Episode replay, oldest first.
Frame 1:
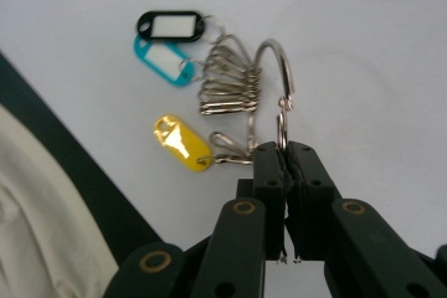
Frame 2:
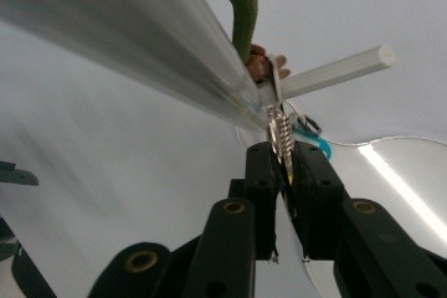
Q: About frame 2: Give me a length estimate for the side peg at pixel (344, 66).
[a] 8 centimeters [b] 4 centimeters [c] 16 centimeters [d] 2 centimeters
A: [b]
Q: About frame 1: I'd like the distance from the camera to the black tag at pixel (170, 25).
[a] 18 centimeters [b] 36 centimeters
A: [a]
